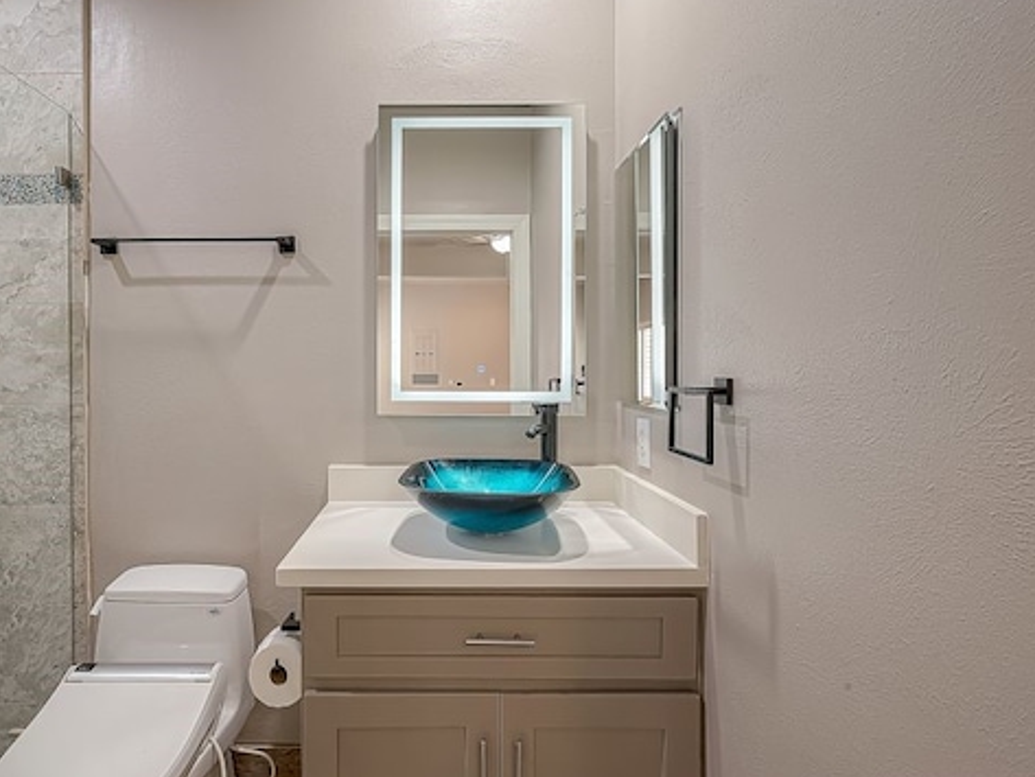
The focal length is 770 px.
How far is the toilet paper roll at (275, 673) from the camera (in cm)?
156.4
